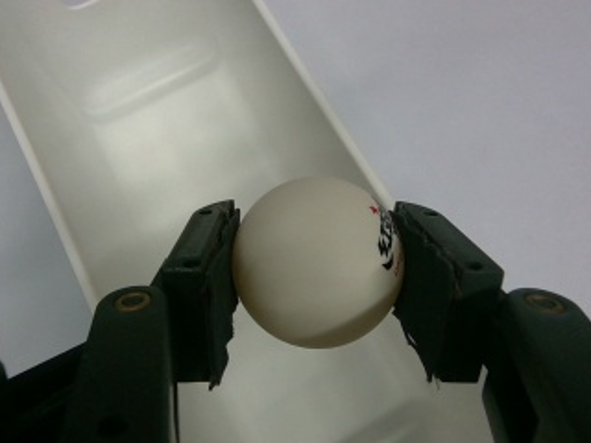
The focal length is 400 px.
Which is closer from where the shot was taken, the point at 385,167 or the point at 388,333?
the point at 388,333

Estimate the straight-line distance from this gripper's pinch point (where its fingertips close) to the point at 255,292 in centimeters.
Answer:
3.2

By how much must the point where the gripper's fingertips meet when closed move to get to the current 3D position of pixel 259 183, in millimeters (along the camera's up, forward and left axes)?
(29, 109, 24)

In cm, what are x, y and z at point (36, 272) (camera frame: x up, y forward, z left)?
(-2.8, 21.0, 14.1)

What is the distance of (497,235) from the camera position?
21.9 cm

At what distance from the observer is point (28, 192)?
22.1 cm

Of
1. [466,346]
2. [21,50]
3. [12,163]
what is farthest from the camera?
[12,163]

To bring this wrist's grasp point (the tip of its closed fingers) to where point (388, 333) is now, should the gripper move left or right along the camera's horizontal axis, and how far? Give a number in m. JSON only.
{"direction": "right", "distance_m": 0.043}

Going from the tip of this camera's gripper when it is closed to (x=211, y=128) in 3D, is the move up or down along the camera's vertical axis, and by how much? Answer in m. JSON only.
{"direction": "up", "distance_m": 0.062}

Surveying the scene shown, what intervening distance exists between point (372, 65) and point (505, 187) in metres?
0.104

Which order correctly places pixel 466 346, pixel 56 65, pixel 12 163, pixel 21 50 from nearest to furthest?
1. pixel 466 346
2. pixel 21 50
3. pixel 56 65
4. pixel 12 163

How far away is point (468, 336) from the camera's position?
7.6cm

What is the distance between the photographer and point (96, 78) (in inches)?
8.83

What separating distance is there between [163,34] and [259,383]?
19.8 cm

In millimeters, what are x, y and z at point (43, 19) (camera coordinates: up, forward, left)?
(95, 182, 119)

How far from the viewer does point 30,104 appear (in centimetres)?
15.5

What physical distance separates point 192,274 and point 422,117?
19.9cm

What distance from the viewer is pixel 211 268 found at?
77 millimetres

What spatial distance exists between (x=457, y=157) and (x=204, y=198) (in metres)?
0.144

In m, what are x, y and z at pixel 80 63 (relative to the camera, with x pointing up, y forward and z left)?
(0.086, 0.211, 0.116)

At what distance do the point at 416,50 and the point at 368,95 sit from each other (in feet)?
0.142

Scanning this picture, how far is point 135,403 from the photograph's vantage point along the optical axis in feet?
0.162

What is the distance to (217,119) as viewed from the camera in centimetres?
23.2

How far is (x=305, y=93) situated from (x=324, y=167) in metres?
0.048

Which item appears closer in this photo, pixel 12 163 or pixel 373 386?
pixel 373 386

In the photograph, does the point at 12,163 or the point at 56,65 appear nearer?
the point at 56,65

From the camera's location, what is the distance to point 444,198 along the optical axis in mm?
224
